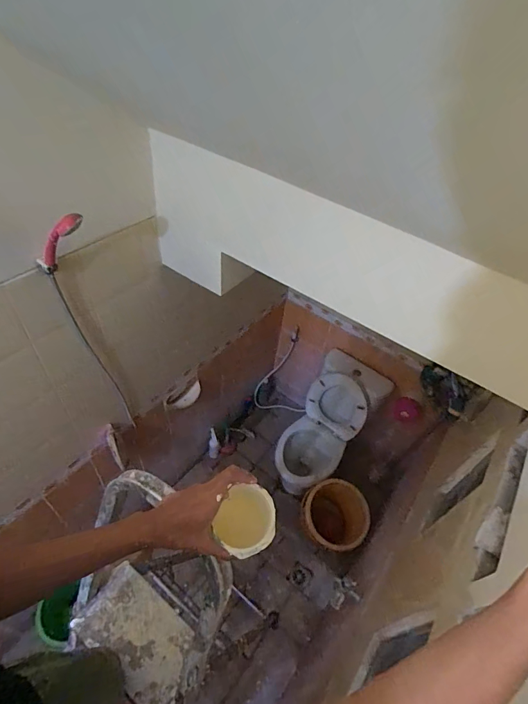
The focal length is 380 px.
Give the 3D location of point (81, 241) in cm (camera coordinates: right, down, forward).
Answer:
(-43.4, -26.4, 90.2)

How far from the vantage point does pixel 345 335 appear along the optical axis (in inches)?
80.56

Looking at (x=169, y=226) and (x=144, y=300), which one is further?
(x=144, y=300)

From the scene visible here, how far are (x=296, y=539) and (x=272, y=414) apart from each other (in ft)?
2.594

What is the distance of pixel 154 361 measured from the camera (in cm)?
154.7

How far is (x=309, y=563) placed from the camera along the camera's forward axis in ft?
6.350

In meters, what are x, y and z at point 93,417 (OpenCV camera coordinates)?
(-0.611, 0.236, 1.358)

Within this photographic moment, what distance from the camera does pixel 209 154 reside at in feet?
2.740

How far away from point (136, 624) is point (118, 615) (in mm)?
45

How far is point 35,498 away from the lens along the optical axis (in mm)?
1341

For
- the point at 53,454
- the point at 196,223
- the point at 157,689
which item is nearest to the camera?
the point at 157,689

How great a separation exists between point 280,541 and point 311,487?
32.6 cm

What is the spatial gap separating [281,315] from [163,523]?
5.842 ft

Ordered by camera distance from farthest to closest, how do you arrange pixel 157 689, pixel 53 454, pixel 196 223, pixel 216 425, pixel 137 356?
pixel 216 425 → pixel 137 356 → pixel 53 454 → pixel 196 223 → pixel 157 689

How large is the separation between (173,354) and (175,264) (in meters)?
0.470

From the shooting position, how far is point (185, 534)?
0.485 m

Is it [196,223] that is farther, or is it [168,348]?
[168,348]

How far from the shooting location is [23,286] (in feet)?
3.020

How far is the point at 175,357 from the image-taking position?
1.567 metres

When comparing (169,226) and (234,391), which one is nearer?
(169,226)

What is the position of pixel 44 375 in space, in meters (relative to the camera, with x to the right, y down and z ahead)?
(-0.658, 0.070, 1.133)

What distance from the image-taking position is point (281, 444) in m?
2.139

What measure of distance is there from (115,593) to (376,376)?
1.481 m
